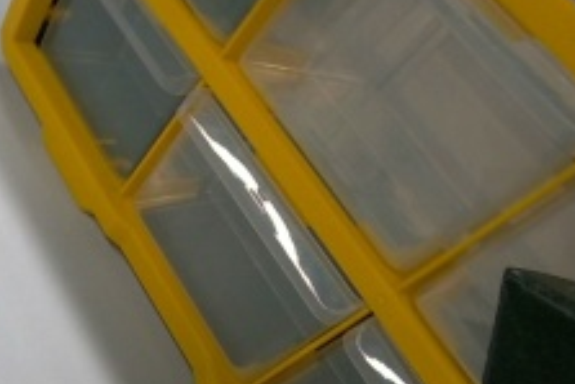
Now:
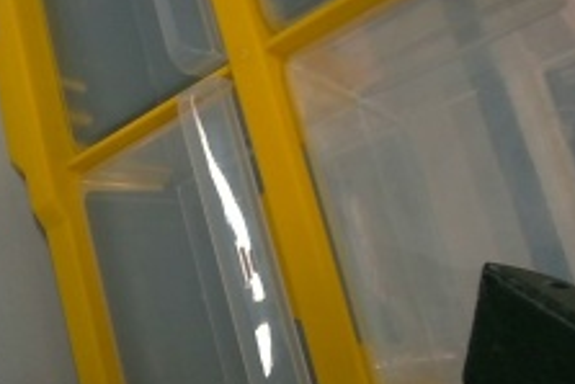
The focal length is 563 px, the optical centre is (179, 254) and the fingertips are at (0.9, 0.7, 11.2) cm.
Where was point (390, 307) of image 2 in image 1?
[366, 185]
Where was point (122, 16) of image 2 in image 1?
[124, 80]
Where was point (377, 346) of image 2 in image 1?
[365, 216]
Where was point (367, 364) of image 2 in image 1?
[364, 234]
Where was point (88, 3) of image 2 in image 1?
[99, 83]
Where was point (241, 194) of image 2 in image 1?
[240, 157]
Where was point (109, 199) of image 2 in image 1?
[159, 211]
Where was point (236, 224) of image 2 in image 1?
[242, 175]
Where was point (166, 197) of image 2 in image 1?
[201, 200]
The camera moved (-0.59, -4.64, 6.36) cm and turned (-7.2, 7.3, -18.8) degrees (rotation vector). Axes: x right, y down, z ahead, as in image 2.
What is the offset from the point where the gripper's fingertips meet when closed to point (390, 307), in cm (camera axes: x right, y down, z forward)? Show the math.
In image 1: (366, 185)
Lens distortion: small
With the camera's turn undone = (366, 185) rotated by (7.2, -7.3, 18.8) degrees = (316, 169)
Disparity in y = 169 − 307 = -138 px
Pixels from centre = 169 − 254 = -85 px
Depth = (focal length × move down − pixels from centre × move ahead) ÷ disparity = (563 × (-4.64) − (-85) × 6.36) ÷ (-138) = (-2612.32 − (-540.6)) ÷ (-138) = -2071.72 ÷ (-138) = 15.0 cm
Right of the camera = (x − centre x) × depth ÷ focal length = (390 − 179) × 15.0 ÷ 563 = 5.6 cm
Down from the camera = (y − centre y) × depth ÷ focal length = (307 − 254) × 15.0 ÷ 563 = 1.4 cm
From the fingertips = (right, down, depth) − fingertips = (5.6, 1.4, 15.0) − (0.9, 0.7, 11.2) = (4.7, 0.7, 3.8) cm
Between the fingers? no
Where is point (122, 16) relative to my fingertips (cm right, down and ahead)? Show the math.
In image 1: (124, 80)
Lens distortion: small
With the camera's turn undone = (124, 80) rotated by (7.2, -7.3, 18.8) degrees = (122, -24)
Disparity in y = -24 − 16 = -40 px
Pixels from centre = -24 − 254 = -278 px
Depth = (focal length × move down − pixels from centre × move ahead) ÷ disparity = (563 × (-4.64) − (-278) × 6.36) ÷ (-40) = (-2612.32 − (-1768.08)) ÷ (-40) = -844.24 ÷ (-40) = 21.1 cm
Right of the camera = (x − centre x) × depth ÷ focal length = (122 − 179) × 21.1 ÷ 563 = -2.1 cm
Down from the camera = (y − centre y) × depth ÷ focal length = (16 − 254) × 21.1 ÷ 563 = -8.9 cm
From the fingertips = (right, down, depth) − fingertips = (-2.1, -8.9, 21.1) − (0.9, 0.7, 11.2) = (-3.0, -9.6, 9.9) cm
Between the fingers? no
